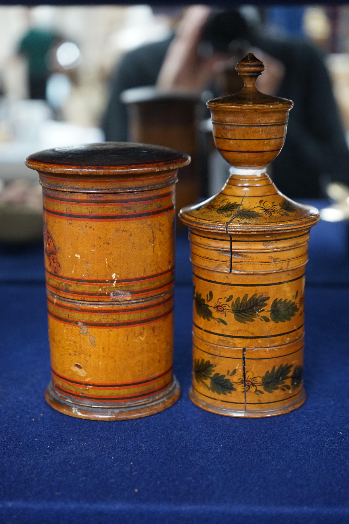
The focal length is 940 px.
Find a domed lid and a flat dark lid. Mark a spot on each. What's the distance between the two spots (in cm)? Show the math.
Domed lid: at (248, 161), depth ≈ 52.1 cm
Flat dark lid: at (108, 159), depth ≈ 50.3 cm
Offset across the image ≈ 7.7 cm
Depth offset = 52.1 - 50.3 = 1.8 cm
Straight-line distance = √(offset across the image² + depth offset²) = √(7.7² + 1.8²) = 7.9 cm
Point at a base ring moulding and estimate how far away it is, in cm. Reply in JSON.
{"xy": [113, 411], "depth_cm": 53.7}
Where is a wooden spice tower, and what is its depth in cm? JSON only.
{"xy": [248, 265], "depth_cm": 51.6}
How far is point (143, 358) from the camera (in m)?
0.538
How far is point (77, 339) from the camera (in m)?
0.532
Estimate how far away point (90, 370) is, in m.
0.533
